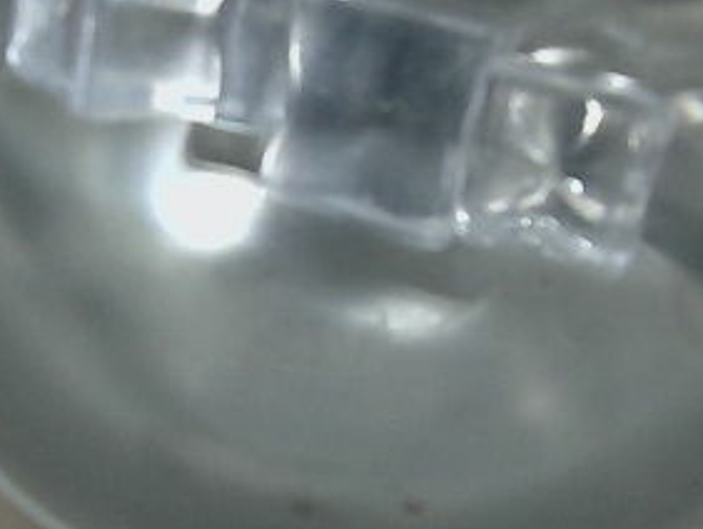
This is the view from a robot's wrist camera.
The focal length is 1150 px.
Taking depth into account, what's the distance between the scoop at (397, 425) and the spot at pixel (21, 240)? Report lengths in cm. Reply in plain English.
Taking depth into account, the scoop at (397, 425) and the spot at pixel (21, 240) are 4.8 cm apart.

Depth estimate for the scoop at (397, 425), please. Report lengths in cm. Reply in plain English.
Looking through the camera, the scoop at (397, 425) is about 13.2 cm away.

For my depth test, please say which of the spot at pixel (537, 23) and the spot at pixel (626, 243) is the farther object. Reply in plain English.
Comparing how far the spot at pixel (537, 23) and the spot at pixel (626, 243) are from the camera, the farther is the spot at pixel (537, 23).

What is the depth value of the spot at pixel (135, 470)? Report lengths in cm. Reply in plain English.
The spot at pixel (135, 470) lies at roughly 11.6 cm from the camera.

